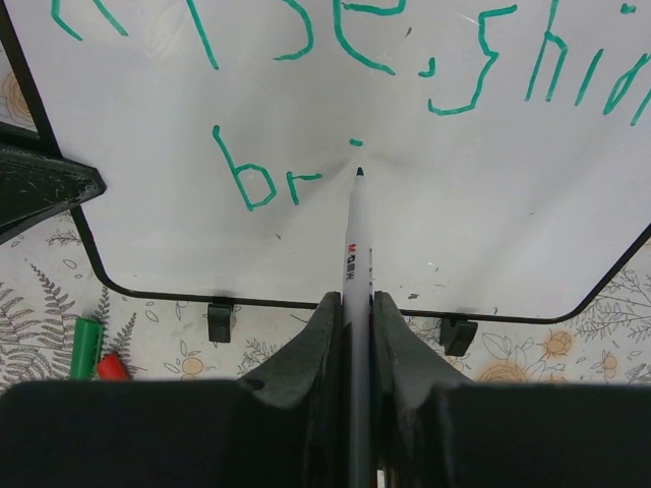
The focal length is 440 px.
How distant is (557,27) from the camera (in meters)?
0.151

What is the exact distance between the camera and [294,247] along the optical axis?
0.238 m

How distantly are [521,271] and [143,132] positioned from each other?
0.684 ft

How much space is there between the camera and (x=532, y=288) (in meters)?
0.261

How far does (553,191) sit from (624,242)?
0.211 feet

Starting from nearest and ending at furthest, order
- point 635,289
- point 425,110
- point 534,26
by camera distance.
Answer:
point 534,26 < point 425,110 < point 635,289

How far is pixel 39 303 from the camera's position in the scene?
28.6cm

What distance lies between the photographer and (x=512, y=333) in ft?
1.001

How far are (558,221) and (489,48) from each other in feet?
0.347

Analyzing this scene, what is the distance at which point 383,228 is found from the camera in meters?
0.226

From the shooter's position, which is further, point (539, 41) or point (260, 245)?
point (260, 245)

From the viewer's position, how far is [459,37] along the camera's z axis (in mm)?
156

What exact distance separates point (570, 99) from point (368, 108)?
8.2cm

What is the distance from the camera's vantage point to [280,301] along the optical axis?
272mm

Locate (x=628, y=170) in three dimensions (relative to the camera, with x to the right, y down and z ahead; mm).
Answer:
(142, -35, 195)

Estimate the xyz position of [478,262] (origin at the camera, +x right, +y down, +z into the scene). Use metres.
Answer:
(0.087, 0.011, 0.244)

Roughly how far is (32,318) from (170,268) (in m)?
0.108

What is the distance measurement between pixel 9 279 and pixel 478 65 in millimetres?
294

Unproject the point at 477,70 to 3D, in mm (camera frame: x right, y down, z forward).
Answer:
(58, -66, 164)

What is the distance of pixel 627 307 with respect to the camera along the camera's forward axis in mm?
312

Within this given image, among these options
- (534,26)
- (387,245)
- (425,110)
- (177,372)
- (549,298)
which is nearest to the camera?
(534,26)

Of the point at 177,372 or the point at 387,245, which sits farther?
the point at 177,372

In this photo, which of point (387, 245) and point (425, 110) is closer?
point (425, 110)
